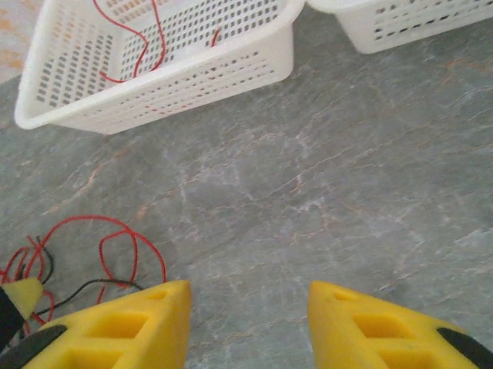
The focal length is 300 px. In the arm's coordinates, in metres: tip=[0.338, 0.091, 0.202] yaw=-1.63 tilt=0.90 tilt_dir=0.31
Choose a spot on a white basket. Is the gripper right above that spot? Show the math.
White basket: at (64, 91)
Going straight down, the gripper lands at: (342, 295)
Error right in the picture ≈ -0.313 m
Error up in the picture ≈ 0.247 m
Picture right, in the arm's axes = (cos(yaw), sin(yaw)) = (cos(-1.63), sin(-1.63)) = (-0.059, -0.998)
Picture up, in the arm's axes = (-sin(yaw), cos(yaw)) = (0.998, -0.059)
Move = error right × picture right + error up × picture up = -0.313 × (-0.059, -0.998) + 0.247 × (0.998, -0.059) = (0.265, 0.298) m
Target = tip + move = (0.338, 0.091) + (0.265, 0.298) = (0.603, 0.389) m
Length of the move = √(0.265² + 0.298²) = 0.399 m
Lined up (within 0.02 m)? 0.399 ≥ 0.02, so no
